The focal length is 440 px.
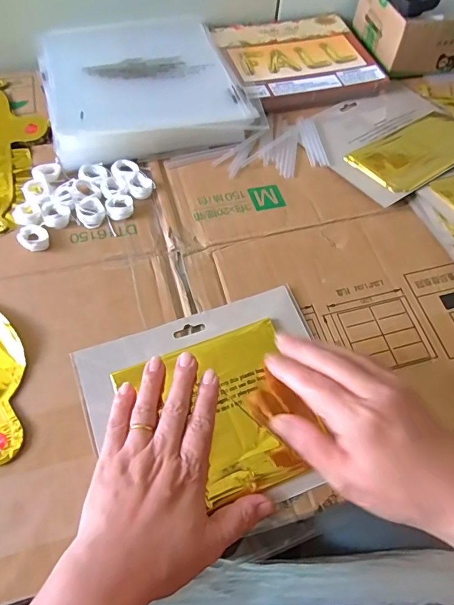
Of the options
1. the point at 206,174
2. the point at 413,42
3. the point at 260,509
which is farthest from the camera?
the point at 413,42

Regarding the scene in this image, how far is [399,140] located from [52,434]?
477 millimetres

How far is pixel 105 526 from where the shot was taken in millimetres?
268

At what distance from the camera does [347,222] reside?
1.486 ft

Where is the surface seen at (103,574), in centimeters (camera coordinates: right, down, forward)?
(-6.9, 15.2, 24.6)

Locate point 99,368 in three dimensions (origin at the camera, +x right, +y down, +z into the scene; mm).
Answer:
(-104, 54, 361)

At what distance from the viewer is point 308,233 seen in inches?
17.56

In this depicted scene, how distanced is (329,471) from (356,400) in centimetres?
4.8

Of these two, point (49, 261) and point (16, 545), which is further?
point (49, 261)

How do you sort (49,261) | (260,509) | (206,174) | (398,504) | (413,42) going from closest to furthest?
1. (398,504)
2. (260,509)
3. (49,261)
4. (206,174)
5. (413,42)

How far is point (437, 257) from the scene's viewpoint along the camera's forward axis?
436 millimetres

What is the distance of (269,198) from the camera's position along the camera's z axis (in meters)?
0.47

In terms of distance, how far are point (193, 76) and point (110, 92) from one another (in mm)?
100

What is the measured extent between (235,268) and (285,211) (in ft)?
0.30

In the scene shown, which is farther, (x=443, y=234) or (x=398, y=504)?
(x=443, y=234)

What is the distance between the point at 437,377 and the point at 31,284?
1.195 feet

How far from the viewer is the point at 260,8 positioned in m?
0.67

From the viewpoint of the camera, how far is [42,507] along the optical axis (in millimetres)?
312

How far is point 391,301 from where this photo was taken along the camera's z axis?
1.347ft

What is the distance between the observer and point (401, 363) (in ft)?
1.26

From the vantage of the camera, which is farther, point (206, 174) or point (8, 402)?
point (206, 174)

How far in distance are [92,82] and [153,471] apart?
44.5cm

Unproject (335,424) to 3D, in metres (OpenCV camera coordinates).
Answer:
(0.066, 0.075, 0.269)
